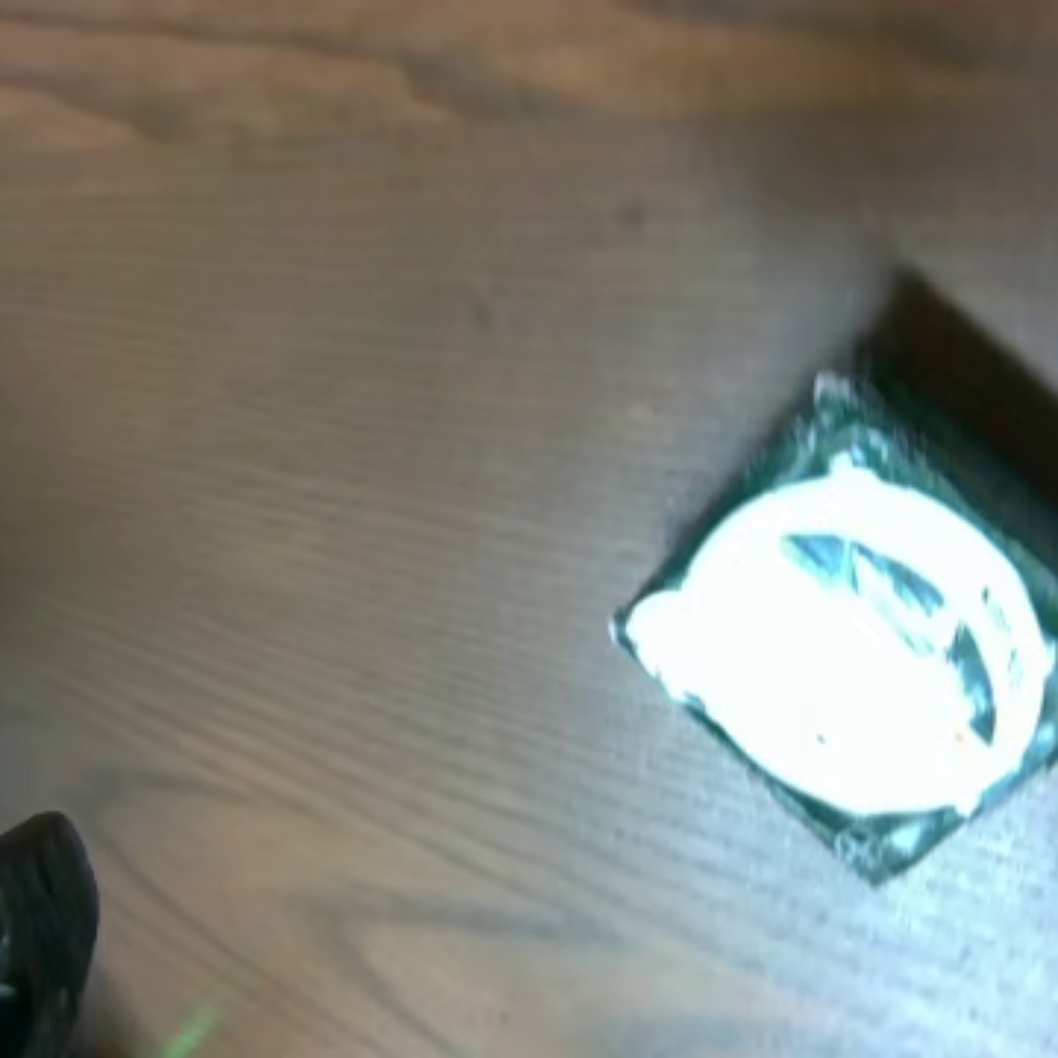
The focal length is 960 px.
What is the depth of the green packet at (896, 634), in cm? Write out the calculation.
True span ≈ 6.0 cm
Edges: (732, 482), (1039, 768)
Span in pixels = √((1039 - 732)² + (768 - 482)²) = 420 px
Depth = focal length × true span / span in pixels = 960 × 6.0 / 420 = 13.7 cm
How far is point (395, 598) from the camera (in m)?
0.225
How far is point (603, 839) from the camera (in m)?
0.216
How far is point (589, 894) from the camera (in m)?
0.223
